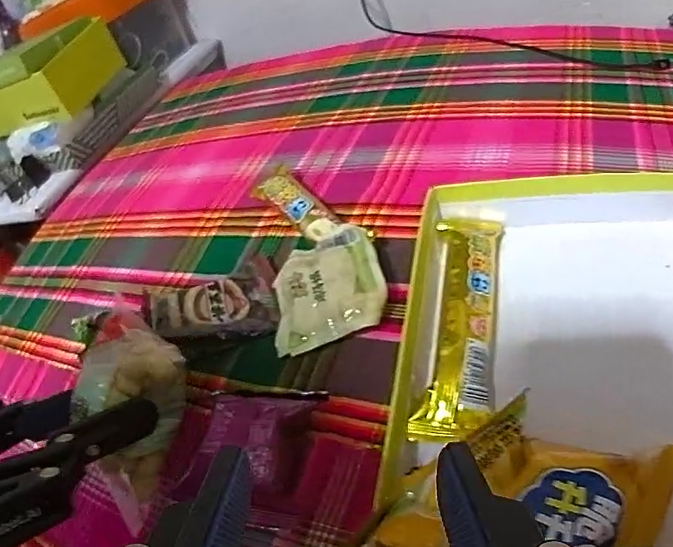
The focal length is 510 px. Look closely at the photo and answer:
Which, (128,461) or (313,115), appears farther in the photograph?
(313,115)

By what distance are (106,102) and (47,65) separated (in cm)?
12.4

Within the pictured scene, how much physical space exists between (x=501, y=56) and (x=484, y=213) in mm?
264

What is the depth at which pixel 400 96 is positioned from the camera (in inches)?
17.65

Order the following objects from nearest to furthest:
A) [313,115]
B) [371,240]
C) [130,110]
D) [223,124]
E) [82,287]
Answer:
1. [371,240]
2. [82,287]
3. [313,115]
4. [223,124]
5. [130,110]

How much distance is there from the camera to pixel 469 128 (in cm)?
37.6

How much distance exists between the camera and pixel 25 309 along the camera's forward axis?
0.420 m

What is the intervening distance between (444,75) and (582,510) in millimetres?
422

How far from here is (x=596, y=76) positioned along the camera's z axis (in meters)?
0.383

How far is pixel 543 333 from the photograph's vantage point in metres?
0.227

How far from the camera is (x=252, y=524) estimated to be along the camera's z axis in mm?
209

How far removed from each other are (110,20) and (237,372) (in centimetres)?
70.9

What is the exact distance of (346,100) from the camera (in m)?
0.475

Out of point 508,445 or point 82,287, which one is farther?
point 82,287

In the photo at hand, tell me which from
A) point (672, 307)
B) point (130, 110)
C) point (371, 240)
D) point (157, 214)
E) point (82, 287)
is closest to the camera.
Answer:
point (672, 307)

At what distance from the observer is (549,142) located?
1.097 feet

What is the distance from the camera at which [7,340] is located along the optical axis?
1.300 ft

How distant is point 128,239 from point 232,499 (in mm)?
378

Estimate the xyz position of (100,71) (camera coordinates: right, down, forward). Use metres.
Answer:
(-0.351, -0.310, 0.667)

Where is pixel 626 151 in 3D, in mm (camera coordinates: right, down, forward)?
(198, -88, 305)

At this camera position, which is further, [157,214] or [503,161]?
[157,214]

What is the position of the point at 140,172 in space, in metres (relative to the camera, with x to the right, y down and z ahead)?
(-0.213, -0.113, 0.523)

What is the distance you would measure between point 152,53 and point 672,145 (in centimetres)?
83.2
